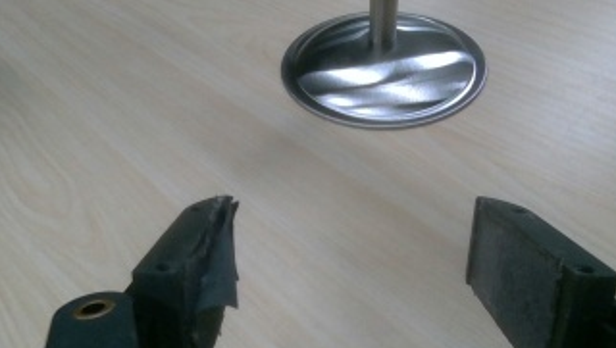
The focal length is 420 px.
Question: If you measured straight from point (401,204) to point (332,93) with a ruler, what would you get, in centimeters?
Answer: 10.1 cm.

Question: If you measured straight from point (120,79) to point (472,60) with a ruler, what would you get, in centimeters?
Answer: 26.4 cm.

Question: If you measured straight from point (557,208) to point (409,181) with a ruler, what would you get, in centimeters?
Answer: 7.7 cm.

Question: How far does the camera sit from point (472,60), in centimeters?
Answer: 30.0 cm.

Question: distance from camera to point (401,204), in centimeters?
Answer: 22.5 cm.

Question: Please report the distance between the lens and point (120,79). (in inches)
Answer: 13.0 in.

